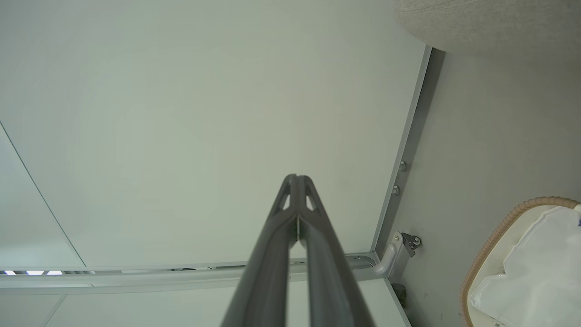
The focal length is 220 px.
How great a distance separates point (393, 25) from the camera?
1.818 feet

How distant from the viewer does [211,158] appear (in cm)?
68.4

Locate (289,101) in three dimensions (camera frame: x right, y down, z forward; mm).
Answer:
(-2, -174, 627)

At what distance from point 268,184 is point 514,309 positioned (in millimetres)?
628

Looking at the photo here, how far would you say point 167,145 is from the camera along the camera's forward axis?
64.7 cm

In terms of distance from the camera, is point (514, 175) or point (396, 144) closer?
point (514, 175)

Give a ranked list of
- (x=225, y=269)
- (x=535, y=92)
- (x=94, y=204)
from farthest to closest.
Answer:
(x=225, y=269) > (x=94, y=204) > (x=535, y=92)

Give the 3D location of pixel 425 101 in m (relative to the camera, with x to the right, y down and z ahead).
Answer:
(0.433, -0.198, 0.703)

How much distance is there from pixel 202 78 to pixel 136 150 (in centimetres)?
29.2

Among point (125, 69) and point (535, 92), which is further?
point (125, 69)

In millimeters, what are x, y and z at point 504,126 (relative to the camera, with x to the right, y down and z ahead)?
(454, -76, 453)

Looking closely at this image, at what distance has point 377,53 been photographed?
0.584m

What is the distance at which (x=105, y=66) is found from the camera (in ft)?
1.756

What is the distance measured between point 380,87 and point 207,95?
1.578 feet

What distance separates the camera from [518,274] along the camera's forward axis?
345mm

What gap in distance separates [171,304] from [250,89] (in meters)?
0.722

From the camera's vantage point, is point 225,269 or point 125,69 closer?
point 125,69

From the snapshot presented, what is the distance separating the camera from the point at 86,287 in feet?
2.396

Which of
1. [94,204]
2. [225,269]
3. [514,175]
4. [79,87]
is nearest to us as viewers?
[514,175]

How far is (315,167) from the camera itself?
2.412 feet

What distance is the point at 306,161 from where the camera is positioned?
2.364 ft

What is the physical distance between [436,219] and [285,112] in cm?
55.6

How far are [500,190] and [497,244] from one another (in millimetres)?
194
